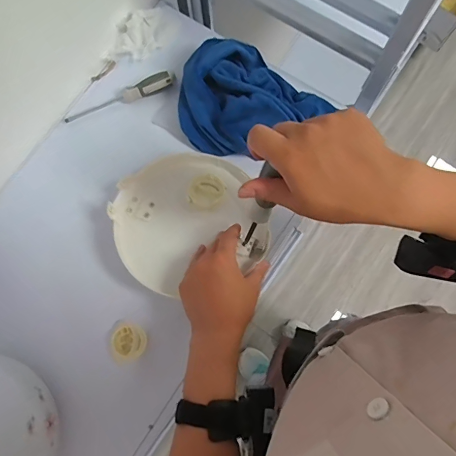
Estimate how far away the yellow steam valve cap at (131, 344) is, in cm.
54.5
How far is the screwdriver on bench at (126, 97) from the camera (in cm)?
62.5
